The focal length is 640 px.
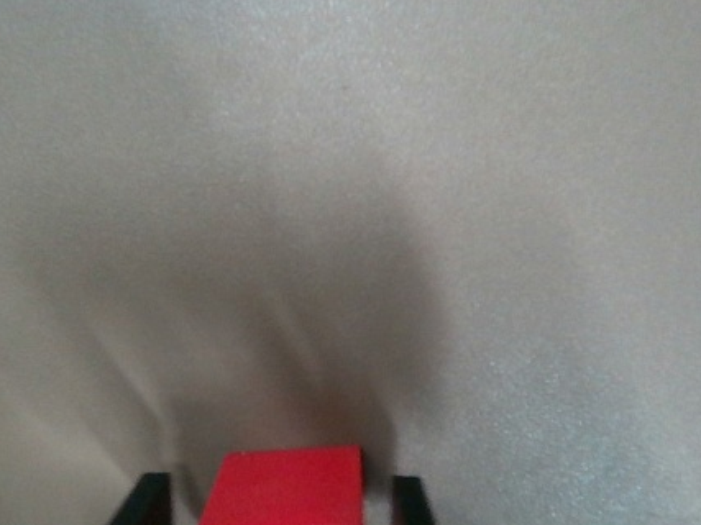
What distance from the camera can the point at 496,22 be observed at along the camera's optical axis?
14.0cm

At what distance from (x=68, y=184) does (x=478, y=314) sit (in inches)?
3.99

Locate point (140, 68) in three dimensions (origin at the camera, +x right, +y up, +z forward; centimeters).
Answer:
(-4.7, 4.3, 14.2)

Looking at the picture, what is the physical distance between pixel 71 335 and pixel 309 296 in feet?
0.198

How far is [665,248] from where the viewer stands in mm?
148

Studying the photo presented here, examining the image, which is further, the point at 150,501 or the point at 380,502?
the point at 380,502

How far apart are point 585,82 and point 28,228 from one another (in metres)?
0.132

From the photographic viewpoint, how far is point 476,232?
148mm

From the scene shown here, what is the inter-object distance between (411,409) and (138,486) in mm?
68

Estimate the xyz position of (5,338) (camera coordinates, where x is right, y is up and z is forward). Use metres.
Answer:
(-0.086, -0.019, 0.154)

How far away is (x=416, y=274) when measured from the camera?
150 millimetres

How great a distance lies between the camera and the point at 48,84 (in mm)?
143

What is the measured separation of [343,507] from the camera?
129mm

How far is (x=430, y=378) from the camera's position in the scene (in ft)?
0.509

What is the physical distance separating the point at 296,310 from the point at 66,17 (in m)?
0.084

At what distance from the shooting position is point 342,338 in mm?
153

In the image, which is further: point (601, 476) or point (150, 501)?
point (601, 476)

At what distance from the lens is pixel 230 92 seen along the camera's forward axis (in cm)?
14.3

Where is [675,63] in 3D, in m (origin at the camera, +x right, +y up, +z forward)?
(0.069, 0.042, 0.141)
